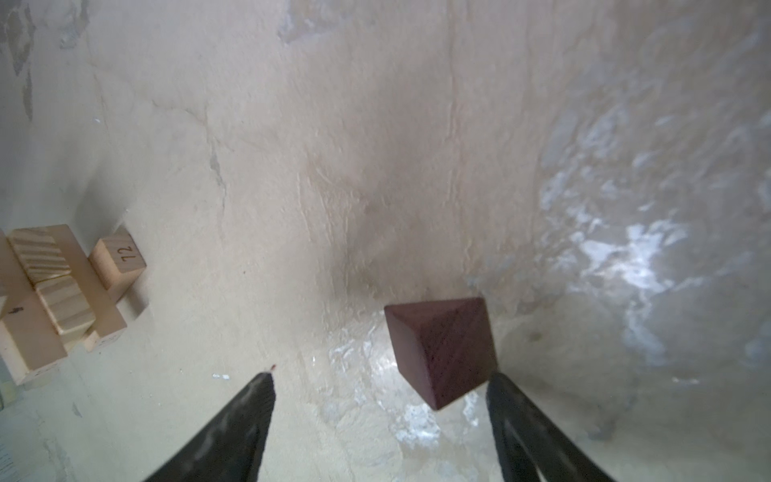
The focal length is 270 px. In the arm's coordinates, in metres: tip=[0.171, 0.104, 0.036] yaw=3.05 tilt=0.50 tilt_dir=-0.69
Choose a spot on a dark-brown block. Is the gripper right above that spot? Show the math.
Dark-brown block: pixel (442, 350)
Going straight down, the gripper lands at: (397, 360)
Offset right in the image: about 0.020 m
Offset up in the image: about 0.015 m
Image right, in the arm's axes = (cos(yaw), sin(yaw)) = (cos(3.05), sin(3.05)) = (-0.996, 0.091)
Image up, in the arm's axes = (-sin(yaw), cos(yaw)) = (-0.091, -0.996)
Move = offset right * image right + offset up * image up = 0.020 * (-0.996, 0.091) + 0.015 * (-0.091, -0.996) = (-0.021, -0.013) m
Target = tip + move = (0.171, 0.104) + (-0.021, -0.013) = (0.150, 0.091) m
Distance to move = sqrt((-0.021)^2 + (-0.013)^2) = 0.025 m
Lined up (within 0.02 m)? 0.025 >= 0.02, so no
